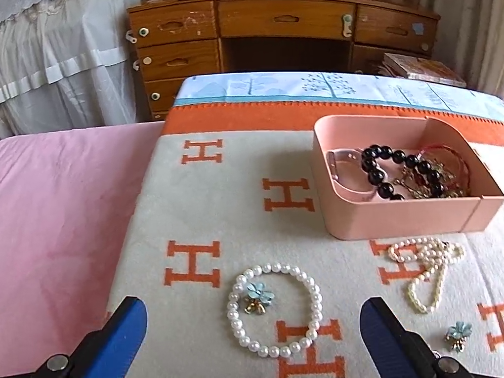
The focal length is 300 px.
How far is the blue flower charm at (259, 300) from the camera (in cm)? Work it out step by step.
True span ≈ 2.3 cm
Edge pixels: (258, 313), (261, 282)
Apparent span = √((261 − 258)² + (313 − 282)²) = 31 px
Distance = focal length × true span ÷ apparent span = 300 × 2.3 ÷ 31 = 22.3 cm
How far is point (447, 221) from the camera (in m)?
0.234
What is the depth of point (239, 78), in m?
0.474
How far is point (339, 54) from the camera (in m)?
1.074
